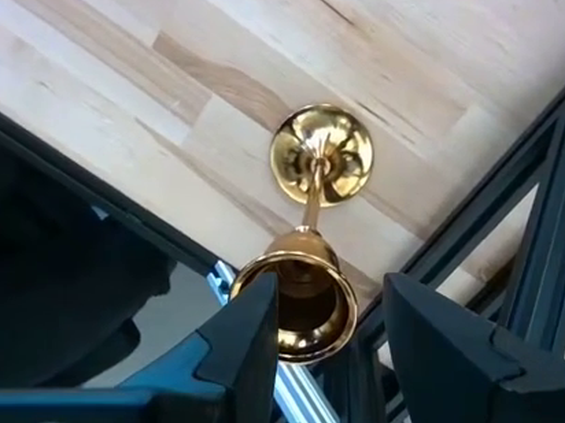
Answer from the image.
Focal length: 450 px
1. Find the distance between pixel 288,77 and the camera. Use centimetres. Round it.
28 cm
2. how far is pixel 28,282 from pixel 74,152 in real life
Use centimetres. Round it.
39 cm
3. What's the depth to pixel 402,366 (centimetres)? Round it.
9 cm
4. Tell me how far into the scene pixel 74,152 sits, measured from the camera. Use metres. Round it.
0.32 m
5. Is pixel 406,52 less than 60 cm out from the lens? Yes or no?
yes
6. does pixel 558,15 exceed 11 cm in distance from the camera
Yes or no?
yes
